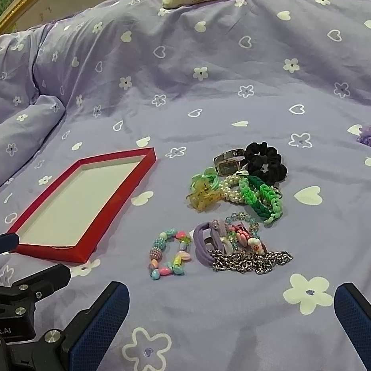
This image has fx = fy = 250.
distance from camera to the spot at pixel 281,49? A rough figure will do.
541 millimeters
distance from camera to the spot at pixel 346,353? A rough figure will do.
115 millimeters
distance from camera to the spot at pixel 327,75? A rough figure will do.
488 millimeters
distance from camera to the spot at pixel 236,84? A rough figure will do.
607 millimeters
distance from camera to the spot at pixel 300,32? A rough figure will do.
494 millimeters
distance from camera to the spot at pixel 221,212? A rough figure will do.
303 millimeters
